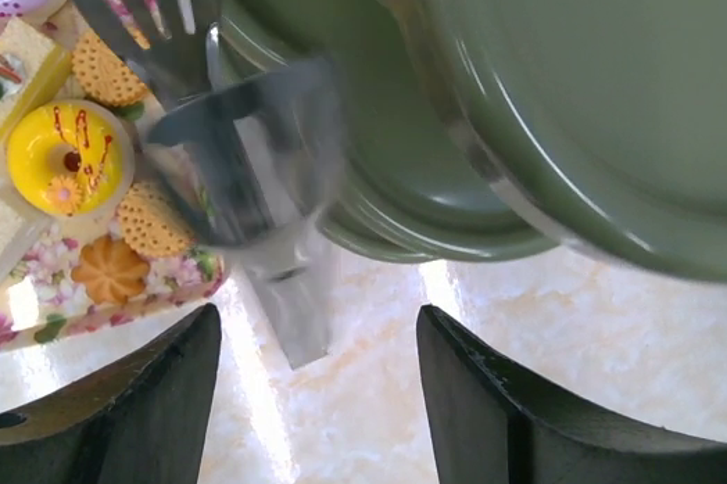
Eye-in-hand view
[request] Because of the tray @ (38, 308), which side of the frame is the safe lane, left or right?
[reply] right
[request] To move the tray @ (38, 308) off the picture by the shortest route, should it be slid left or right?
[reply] left
